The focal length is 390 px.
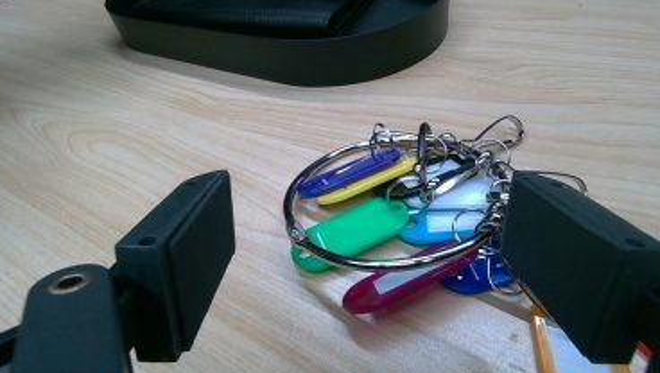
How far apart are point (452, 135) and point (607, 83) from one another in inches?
3.98

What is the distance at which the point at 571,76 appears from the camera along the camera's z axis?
20.9cm

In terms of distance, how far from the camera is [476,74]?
223 mm

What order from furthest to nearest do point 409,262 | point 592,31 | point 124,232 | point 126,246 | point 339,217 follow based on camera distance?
point 592,31, point 124,232, point 339,217, point 409,262, point 126,246

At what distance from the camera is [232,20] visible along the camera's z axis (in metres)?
0.286

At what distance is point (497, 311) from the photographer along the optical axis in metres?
0.126

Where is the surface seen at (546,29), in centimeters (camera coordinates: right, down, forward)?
(14.1, -10.2, 24.8)

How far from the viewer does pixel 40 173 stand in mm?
215

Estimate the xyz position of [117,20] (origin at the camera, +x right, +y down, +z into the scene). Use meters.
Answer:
(-0.164, -0.129, 0.301)

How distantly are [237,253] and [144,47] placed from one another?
225 millimetres

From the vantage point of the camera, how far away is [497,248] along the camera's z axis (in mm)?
124

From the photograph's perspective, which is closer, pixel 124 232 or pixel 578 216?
pixel 578 216

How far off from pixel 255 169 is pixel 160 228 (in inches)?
4.84

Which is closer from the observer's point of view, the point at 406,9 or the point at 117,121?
the point at 117,121

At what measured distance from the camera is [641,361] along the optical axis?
0.349 ft

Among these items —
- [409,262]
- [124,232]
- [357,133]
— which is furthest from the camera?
[357,133]

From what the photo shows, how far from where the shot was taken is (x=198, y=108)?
239mm

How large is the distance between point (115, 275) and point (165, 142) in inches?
6.58

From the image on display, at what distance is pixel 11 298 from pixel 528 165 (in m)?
0.221

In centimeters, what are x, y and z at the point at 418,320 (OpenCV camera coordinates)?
(2.9, 4.4, 12.8)

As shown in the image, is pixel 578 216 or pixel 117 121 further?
pixel 117 121

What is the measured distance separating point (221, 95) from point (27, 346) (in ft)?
0.698

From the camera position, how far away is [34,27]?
38.5 cm
